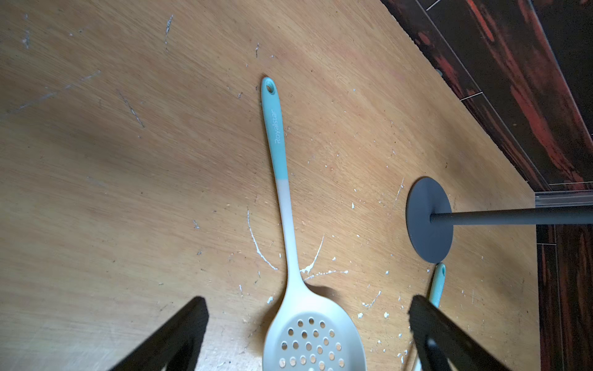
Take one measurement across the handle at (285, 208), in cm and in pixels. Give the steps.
Physical span ≈ 21.2 cm
Opposite edges: (267, 77), (296, 284)
Span in pixels = √((296 - 267)² + (284 - 77)²) = 209 px
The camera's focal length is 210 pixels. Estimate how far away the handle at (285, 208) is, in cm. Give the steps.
Distance from the camera = focal length · physical span / span in pixels = 210 · 21.2 / 209 = 21.3 cm
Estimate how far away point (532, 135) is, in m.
0.505
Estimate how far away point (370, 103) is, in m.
0.325
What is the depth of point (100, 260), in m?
0.153
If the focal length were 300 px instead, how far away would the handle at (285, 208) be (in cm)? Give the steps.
Distance from the camera = focal length · physical span / span in pixels = 300 · 21.2 / 209 = 30.4 cm
